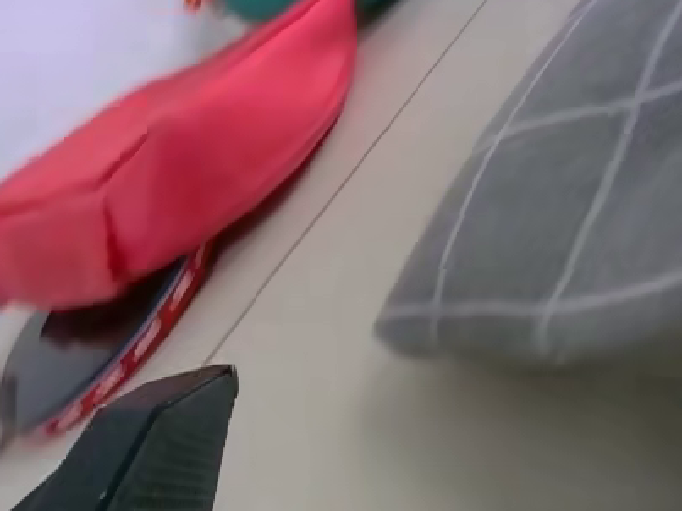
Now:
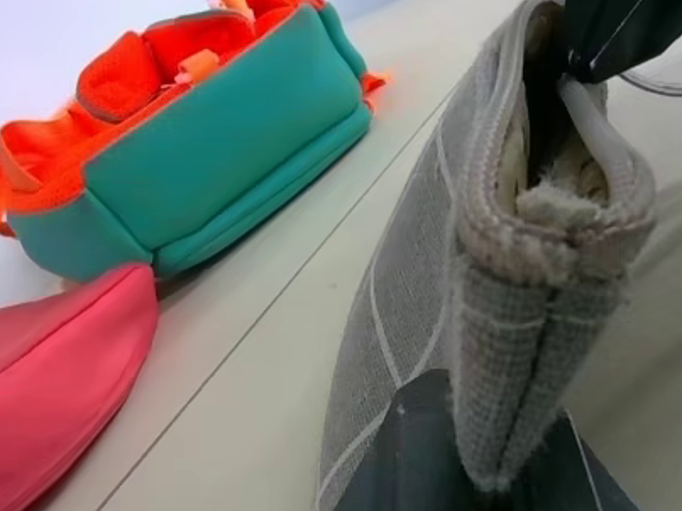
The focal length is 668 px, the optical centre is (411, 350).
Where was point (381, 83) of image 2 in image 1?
out of view
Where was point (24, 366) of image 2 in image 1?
[252, 62]
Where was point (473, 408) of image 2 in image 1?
moved
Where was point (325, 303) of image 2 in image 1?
out of view
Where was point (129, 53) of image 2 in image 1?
out of view
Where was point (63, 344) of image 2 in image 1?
[282, 47]
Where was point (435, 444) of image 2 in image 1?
out of view
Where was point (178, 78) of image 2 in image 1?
out of view
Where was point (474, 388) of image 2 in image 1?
moved
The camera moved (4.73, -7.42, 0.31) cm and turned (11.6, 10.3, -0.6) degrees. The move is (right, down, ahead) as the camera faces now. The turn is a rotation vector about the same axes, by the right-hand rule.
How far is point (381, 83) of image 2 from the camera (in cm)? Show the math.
Match in image 1: out of view, so can't triangulate
Estimated depth ≈ 54.8 cm
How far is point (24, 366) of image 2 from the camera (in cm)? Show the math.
Match in image 1: (252, 62)
Lens distortion: small
With the camera's turn undone = (252, 62) rotated by (-11.6, -10.3, 0.6) degrees = (135, 198)
Parallax in y = 198 - 366 = -168 px
Pixels from centre = 198 - 350 = -152 px
Depth = (focal length * move down - pixels from centre * move ahead) / parallax = (668 * (-7.42) - (-152) * 0.31) / (-168) = (-4956.56 - (-47.12)) / (-168) = -4909.44 / (-168) = 29.2 cm
